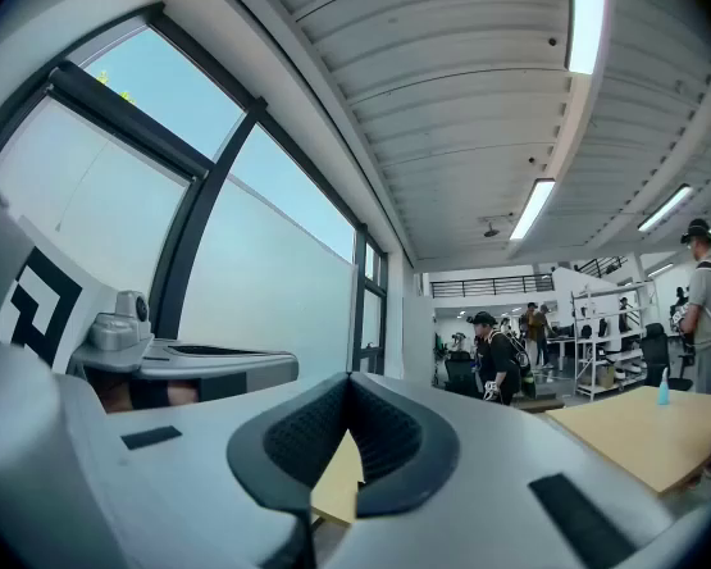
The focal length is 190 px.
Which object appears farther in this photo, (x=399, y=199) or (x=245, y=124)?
(x=399, y=199)

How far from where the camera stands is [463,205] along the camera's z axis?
213.2 centimetres

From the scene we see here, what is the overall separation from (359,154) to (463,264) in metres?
3.032

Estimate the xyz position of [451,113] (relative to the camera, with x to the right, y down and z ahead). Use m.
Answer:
(0.735, -1.287, 1.071)

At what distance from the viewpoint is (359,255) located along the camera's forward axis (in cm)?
215.0

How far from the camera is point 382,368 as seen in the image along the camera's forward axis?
257.3cm

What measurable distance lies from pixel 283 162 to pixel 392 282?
7.122 feet

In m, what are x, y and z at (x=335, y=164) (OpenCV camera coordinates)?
(-0.170, -1.001, 1.445)

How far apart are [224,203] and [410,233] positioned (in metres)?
2.663

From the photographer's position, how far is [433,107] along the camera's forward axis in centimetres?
105.1

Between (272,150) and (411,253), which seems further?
(411,253)

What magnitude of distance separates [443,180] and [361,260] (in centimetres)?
125.1

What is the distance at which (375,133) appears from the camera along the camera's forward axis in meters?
1.359

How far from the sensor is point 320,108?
1.022 metres

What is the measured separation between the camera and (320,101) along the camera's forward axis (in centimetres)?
100.6

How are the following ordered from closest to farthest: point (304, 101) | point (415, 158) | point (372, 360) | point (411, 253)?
point (304, 101) → point (415, 158) → point (372, 360) → point (411, 253)

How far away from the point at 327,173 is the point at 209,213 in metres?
1.175

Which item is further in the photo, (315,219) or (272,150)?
(315,219)

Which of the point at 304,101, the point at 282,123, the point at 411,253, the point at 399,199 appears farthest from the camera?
the point at 411,253

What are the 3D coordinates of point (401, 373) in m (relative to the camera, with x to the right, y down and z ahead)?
(0.619, 1.200, 2.444)

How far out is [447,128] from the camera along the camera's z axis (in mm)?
1207

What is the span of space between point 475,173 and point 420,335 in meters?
2.061

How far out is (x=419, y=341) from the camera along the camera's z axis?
2509mm
